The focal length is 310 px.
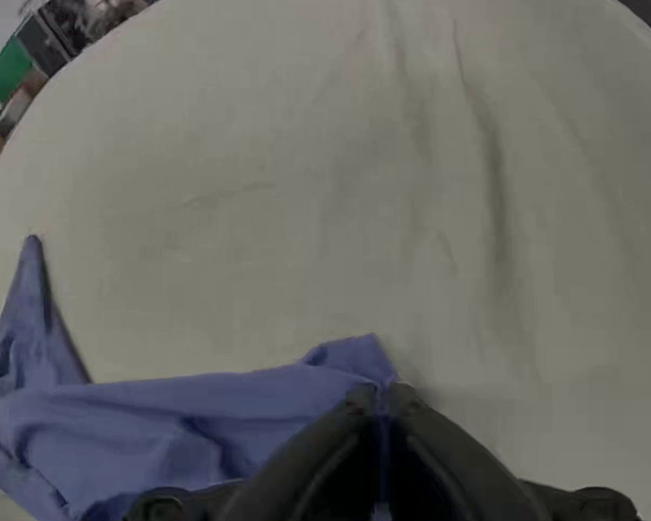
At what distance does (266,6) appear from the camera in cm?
40.5

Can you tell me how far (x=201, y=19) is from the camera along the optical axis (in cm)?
44.1

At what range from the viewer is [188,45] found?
1.433 ft

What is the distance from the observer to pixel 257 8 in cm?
40.9

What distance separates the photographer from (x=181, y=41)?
442 millimetres

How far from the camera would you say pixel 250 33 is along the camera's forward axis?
409 mm

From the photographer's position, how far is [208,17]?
17.17 inches
